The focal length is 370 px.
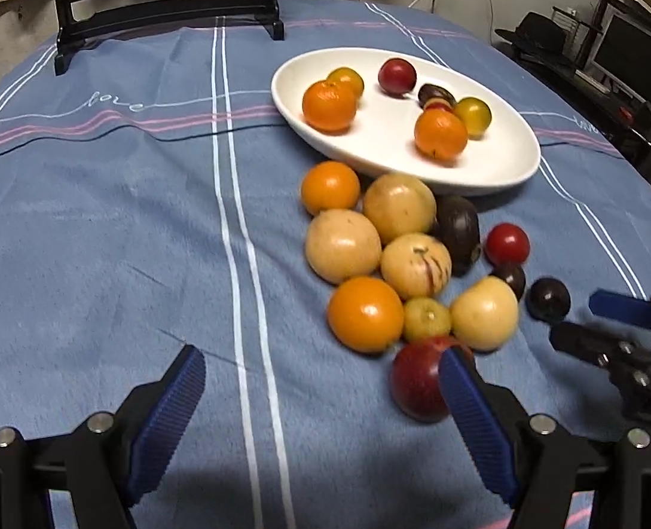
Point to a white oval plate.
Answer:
(494, 171)

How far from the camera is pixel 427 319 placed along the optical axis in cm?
17.4

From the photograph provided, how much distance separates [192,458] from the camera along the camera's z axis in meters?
0.137

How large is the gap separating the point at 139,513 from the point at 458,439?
14.9 centimetres

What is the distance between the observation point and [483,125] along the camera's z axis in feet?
1.014

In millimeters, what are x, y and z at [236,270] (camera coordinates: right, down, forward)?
(-50, 3, 202)

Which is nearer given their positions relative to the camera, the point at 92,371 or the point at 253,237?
the point at 92,371

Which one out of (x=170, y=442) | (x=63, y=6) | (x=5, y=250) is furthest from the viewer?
(x=63, y=6)

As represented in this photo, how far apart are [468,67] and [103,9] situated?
1.136 metres

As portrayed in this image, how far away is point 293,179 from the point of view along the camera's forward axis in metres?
0.264

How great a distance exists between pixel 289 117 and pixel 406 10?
61.0cm

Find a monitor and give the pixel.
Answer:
(638,58)

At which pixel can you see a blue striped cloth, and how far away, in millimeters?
[82,231], 205 millimeters

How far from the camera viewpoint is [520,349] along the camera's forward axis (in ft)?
0.622

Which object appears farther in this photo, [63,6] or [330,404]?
[63,6]

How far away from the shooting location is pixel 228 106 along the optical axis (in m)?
0.317

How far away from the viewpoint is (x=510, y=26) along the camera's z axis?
1149 millimetres

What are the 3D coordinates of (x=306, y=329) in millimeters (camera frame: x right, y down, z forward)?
(-10, 33, 185)

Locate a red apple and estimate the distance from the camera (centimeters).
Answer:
(419, 381), 14.4 centimeters

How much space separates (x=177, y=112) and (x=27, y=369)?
262mm

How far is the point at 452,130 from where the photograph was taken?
0.264 metres
